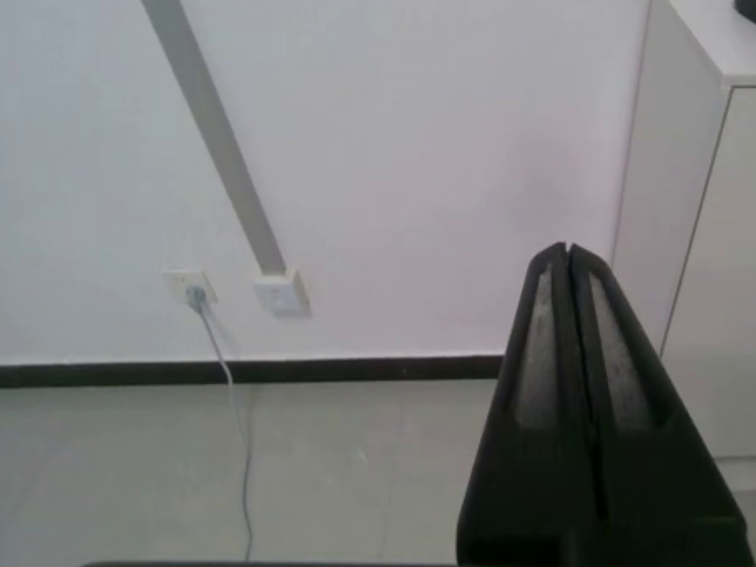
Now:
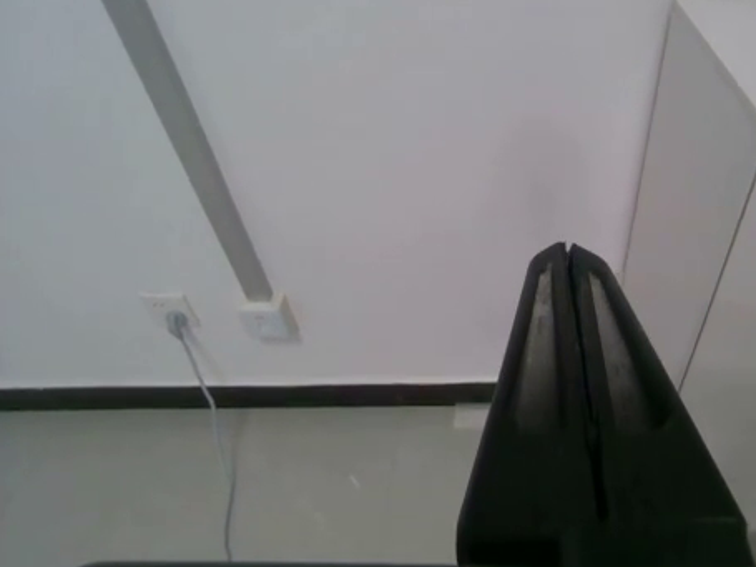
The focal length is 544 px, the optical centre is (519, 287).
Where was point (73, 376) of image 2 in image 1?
[97, 353]
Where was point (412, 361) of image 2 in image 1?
[418, 335]
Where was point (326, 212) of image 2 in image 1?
[338, 188]
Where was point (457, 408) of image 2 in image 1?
[461, 382]
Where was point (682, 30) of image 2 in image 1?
[661, 11]
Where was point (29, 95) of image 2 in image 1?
[67, 80]
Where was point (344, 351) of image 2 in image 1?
[354, 325]
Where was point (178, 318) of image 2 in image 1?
[197, 292]
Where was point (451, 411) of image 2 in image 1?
[455, 385]
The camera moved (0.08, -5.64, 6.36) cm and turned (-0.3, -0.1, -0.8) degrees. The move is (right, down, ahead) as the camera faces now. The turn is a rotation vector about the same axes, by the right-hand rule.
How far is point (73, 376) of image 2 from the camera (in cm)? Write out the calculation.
In image 1: (97, 353)
Lens distortion: small
Corrected for the turn = (97, 353) rotated by (0.3, 0.1, 0.8) degrees = (98, 344)
Parallax in y = 344 - 376 = -32 px
Pixels from centre = 344 - 287 = 57 px
Depth = (focal length * move down - pixels from centre * move ahead) / parallax = (544 * (-5.64) - 57 * 6.36) / (-32) = (-3068.16 - 362.52) / (-32) = -3430.68 / (-32) = 107.2 cm
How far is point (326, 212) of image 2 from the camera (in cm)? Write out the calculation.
In image 1: (338, 188)
Lens distortion: small
Corrected for the turn = (338, 188) rotated by (0.3, 0.1, 0.8) degrees = (340, 183)
Parallax in y = 183 - 212 = -29 px
Pixels from centre = 183 - 287 = -104 px
Depth = (focal length * move down - pixels from centre * move ahead) / parallax = (544 * (-5.64) - (-104) * 6.36) / (-29) = (-3068.16 - (-661.44)) / (-29) = -2406.72 / (-29) = 83.0 cm
